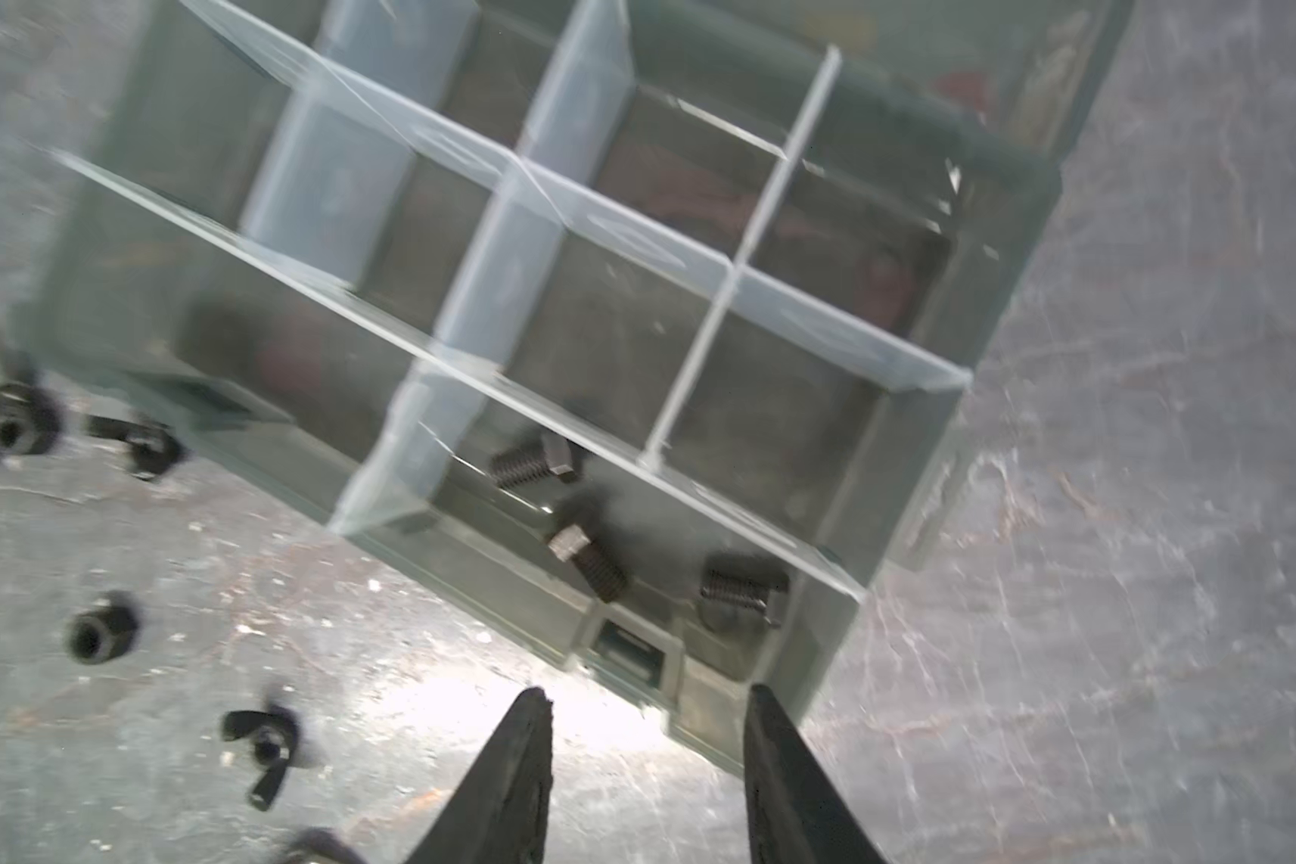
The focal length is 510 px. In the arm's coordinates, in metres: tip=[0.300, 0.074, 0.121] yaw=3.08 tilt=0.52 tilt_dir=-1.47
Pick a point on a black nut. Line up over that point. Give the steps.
Black nut: pixel (102, 632)
Spot straight below the gripper: (675, 587)
Error right in the image ≈ -0.249 m
Error up in the image ≈ -0.022 m
Image right, in the arm's axes = (cos(yaw), sin(yaw)) = (cos(3.08), sin(3.08)) = (-0.998, 0.062)
Image up, in the arm's axes = (-sin(yaw), cos(yaw)) = (-0.062, -0.998)
Move = error right · image right + error up · image up = -0.249 · (-0.998, 0.062) + (-0.022) · (-0.062, -0.998) = (0.250, 0.007) m
New position = tip + move = (0.300, 0.074) + (0.250, 0.007) = (0.550, 0.081) m
Distance to move = √(0.250² + 0.007²) = 0.250 m
Lined up already (within 0.02 m)? 0.250 ≥ 0.02, so no
